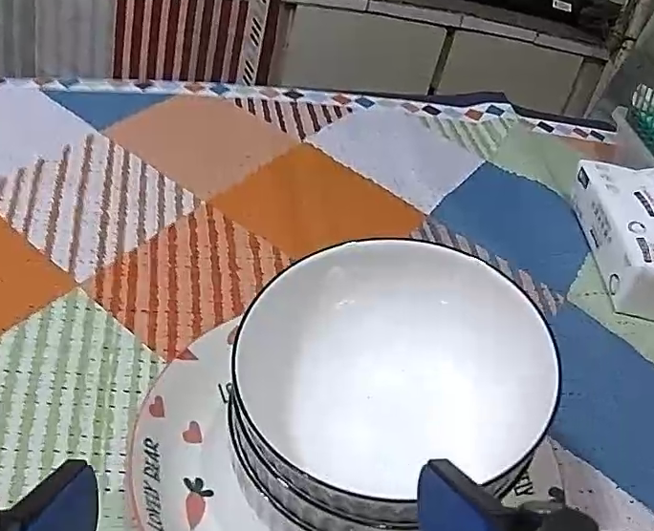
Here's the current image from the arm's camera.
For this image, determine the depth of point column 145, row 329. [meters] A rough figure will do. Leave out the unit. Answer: 0.40
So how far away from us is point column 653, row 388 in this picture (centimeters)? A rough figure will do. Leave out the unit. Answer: 45
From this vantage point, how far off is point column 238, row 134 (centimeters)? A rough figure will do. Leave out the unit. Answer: 57
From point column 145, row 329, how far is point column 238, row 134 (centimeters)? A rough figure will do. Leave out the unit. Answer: 23
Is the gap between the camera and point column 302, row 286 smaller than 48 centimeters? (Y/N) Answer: Y
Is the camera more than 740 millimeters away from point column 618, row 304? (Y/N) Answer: N
